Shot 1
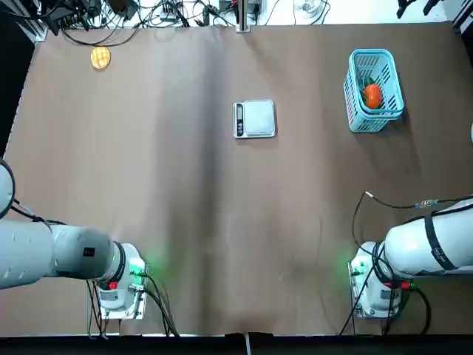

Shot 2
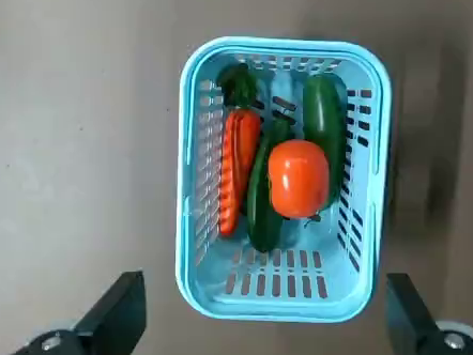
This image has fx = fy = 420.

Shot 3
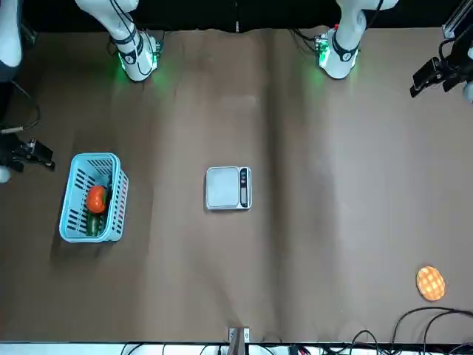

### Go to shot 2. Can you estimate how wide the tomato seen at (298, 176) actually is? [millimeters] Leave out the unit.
66

